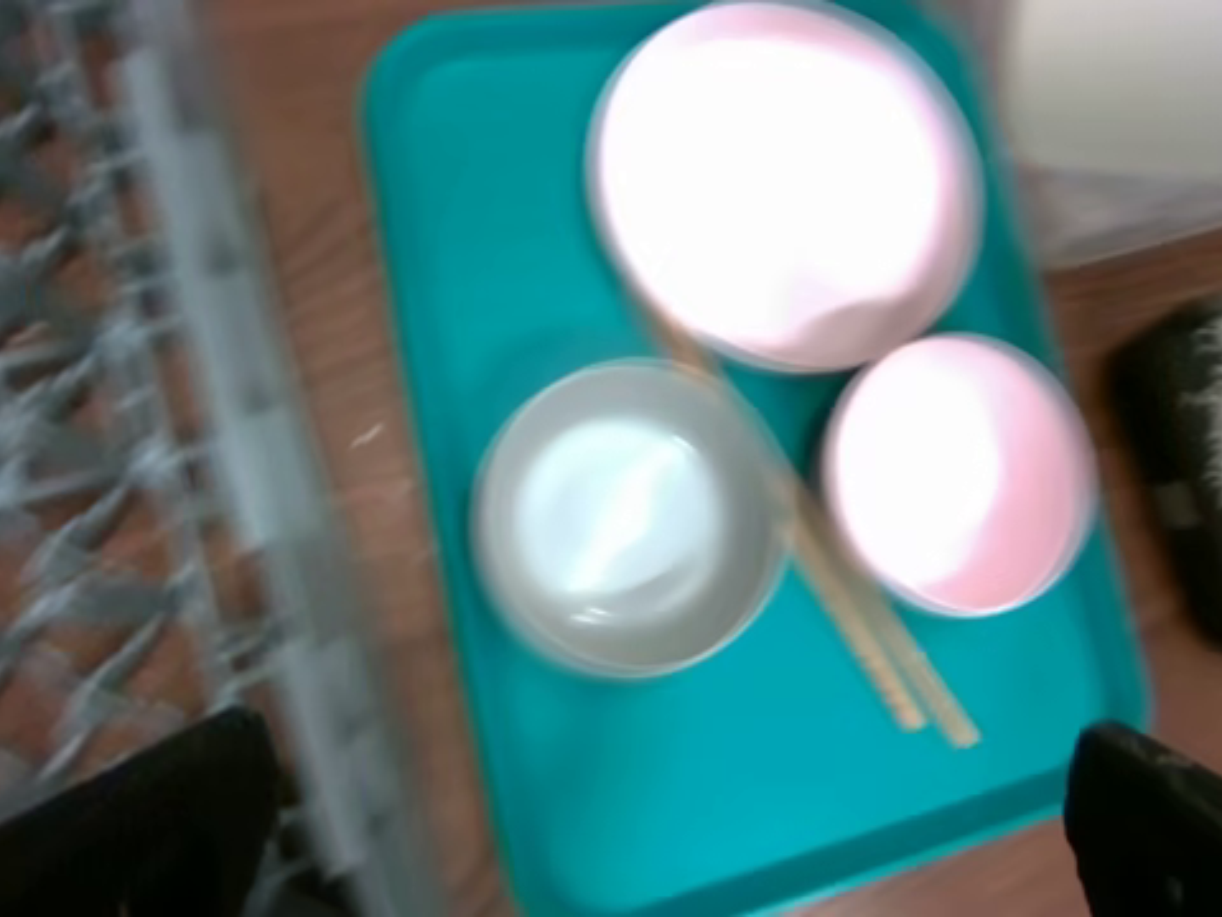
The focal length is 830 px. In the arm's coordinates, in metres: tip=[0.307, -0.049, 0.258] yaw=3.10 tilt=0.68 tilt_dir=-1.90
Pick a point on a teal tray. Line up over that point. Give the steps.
Teal tray: at (714, 790)
Going straight down, the gripper lands at: (531, 658)
Error right in the picture ≈ 0.079 m
Error up in the picture ≈ -0.056 m
Picture right, in the arm's axes = (cos(yaw), sin(yaw)) = (cos(3.10), sin(3.10)) = (-0.999, 0.042)
Picture up, in the arm's axes = (-sin(yaw), cos(yaw)) = (-0.042, -0.999)
Move = error right · picture right + error up · picture up = 0.079 · (-0.999, 0.042) + (-0.056) · (-0.042, -0.999) = (-0.077, 0.059) m
New position = tip + move = (0.307, -0.049) + (-0.077, 0.059) = (0.230, 0.010) m
Length of the move = √((-0.077)² + 0.059²) = 0.097 m
Lined up before moving (within 0.02 m)? 0.097 ≥ 0.02, so no
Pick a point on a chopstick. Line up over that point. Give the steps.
Chopstick: at (894, 663)
Going straight down, the gripper lands at: (531, 658)
Error right in the picture ≈ 0.164 m
Error up in the picture ≈ -0.003 m
Picture right, in the arm's axes = (cos(yaw), sin(yaw)) = (cos(3.10), sin(3.10)) = (-0.999, 0.042)
Picture up, in the arm's axes = (-sin(yaw), cos(yaw)) = (-0.042, -0.999)
Move = error right · picture right + error up · picture up = 0.164 · (-0.999, 0.042) + (-0.003) · (-0.042, -0.999) = (-0.164, 0.010) m
New position = tip + move = (0.307, -0.049) + (-0.164, 0.010) = (0.143, -0.039) m
Length of the move = √((-0.164)² + 0.010²) = 0.164 m
Lined up before moving (within 0.02 m)? 0.164 ≥ 0.02, so no
